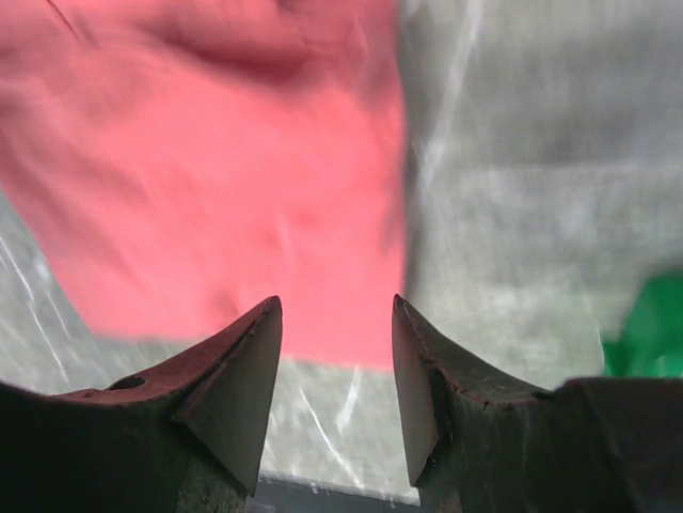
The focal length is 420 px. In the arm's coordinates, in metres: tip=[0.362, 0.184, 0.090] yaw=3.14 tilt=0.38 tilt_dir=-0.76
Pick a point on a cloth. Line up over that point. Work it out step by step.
Cloth: pixel (203, 150)
Where the gripper would land: (378, 216)
Offset right in the image ≈ -0.087 m
Offset up in the image ≈ 0.026 m
Image right, in the arm's axes = (cos(yaw), sin(yaw)) = (cos(3.14), sin(3.14)) = (-1.000, 0.002)
Image up, in the arm's axes = (-sin(yaw), cos(yaw)) = (-0.002, -1.000)
Move = offset right * image right + offset up * image up = -0.087 * (-1.000, 0.002) + 0.026 * (-0.002, -1.000) = (0.087, -0.026) m
Goal = tip + move = (0.362, 0.184) + (0.087, -0.026) = (0.449, 0.158) m
Length of the move = sqrt(0.087^2 + (-0.026)^2) = 0.091 m
Lined up to begin with (within 0.02 m)? 0.091 >= 0.02, so no
